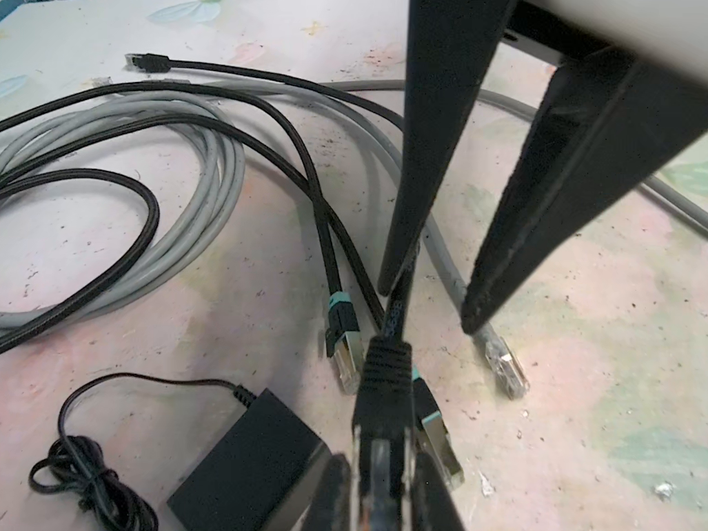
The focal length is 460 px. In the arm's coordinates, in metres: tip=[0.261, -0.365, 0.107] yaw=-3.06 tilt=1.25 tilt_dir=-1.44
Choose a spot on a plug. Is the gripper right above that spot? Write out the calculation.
Plug: pixel (380, 498)
Where the gripper would land: (373, 474)
Error right in the picture ≈ 0.002 m
Error up in the picture ≈ -0.006 m
Picture right, in the arm's axes = (cos(yaw), sin(yaw)) = (cos(-3.06), sin(-3.06)) = (-0.997, -0.082)
Picture up, in the arm's axes = (-sin(yaw), cos(yaw)) = (0.082, -0.997)
Move = error right × picture right + error up × picture up = 0.002 × (-0.997, -0.082) + (-0.006) × (0.082, -0.997) = (-0.002, 0.006) m
Target = tip + move = (0.261, -0.365) + (-0.002, 0.006) = (0.259, -0.359) m
Distance to move = √((-0.002)² + 0.006²) = 0.006 m
Lined up (within 0.02 m)? 0.006 < 0.02, so yes
